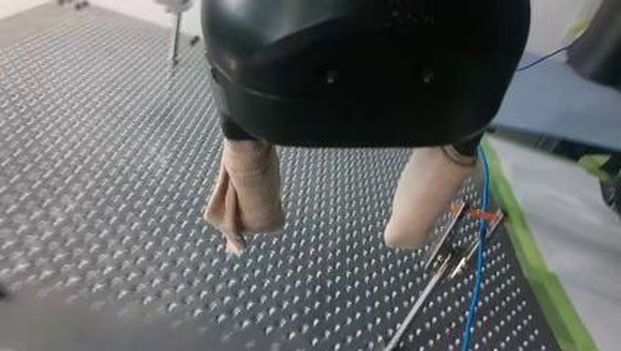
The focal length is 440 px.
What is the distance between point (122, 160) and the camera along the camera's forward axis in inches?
19.48

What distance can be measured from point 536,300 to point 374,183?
24.5cm

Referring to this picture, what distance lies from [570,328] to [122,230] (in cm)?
47.9

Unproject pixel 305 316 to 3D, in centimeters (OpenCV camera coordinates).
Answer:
(-0.9, 11.2, 39.3)

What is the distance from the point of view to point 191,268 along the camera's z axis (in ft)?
1.31

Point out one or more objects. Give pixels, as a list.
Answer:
- post (425, 291)

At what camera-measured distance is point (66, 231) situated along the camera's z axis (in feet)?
1.28

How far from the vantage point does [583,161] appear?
0.99 meters

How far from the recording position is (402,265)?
49.2 centimetres

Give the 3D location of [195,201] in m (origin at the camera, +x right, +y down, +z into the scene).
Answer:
(-0.129, 0.013, 0.477)

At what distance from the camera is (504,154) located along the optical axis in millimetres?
874

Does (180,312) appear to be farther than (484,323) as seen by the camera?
No

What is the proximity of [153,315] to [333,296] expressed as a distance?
161mm

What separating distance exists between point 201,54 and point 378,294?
57.9 cm

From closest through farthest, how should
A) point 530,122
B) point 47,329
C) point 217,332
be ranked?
point 47,329
point 217,332
point 530,122

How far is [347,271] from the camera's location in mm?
456

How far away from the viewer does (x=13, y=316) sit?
31.4cm

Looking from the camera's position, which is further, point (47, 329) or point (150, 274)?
point (150, 274)
